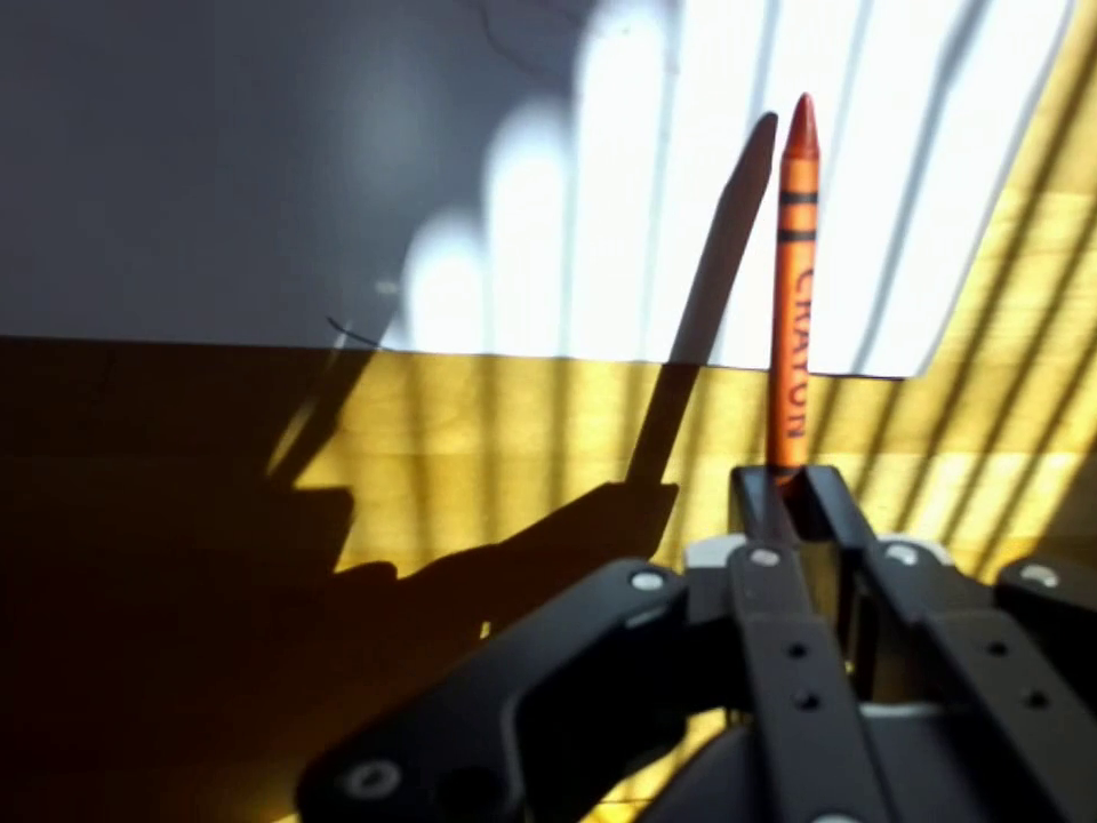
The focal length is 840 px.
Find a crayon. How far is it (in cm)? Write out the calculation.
Pixel: (794, 309)
Endpoints: (784, 478), (802, 94)
Size in pixels = √((802 − 784)² + (478 − 94)²) = 384 px
Actual size ≈ 7.0 cm
Distance from the camera = focal length × actual size / size in pixels = 840 × 7.0 / 384 = 15.3 cm
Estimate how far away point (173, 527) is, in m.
0.19
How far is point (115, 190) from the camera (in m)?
0.14
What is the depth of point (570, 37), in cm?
13.8
